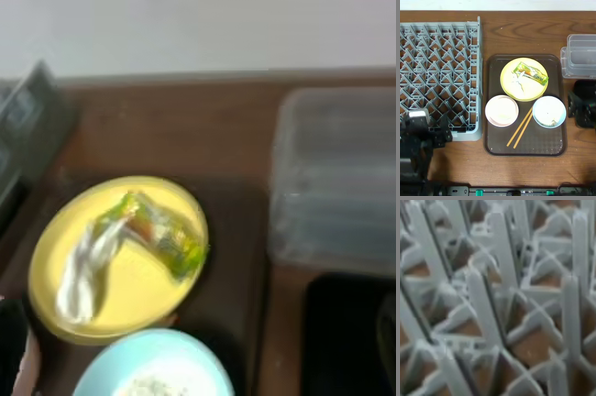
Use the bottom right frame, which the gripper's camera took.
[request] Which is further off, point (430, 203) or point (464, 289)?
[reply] point (430, 203)
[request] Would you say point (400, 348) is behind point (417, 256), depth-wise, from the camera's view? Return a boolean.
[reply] false
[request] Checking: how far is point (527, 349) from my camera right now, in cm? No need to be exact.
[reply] roughly 32 cm
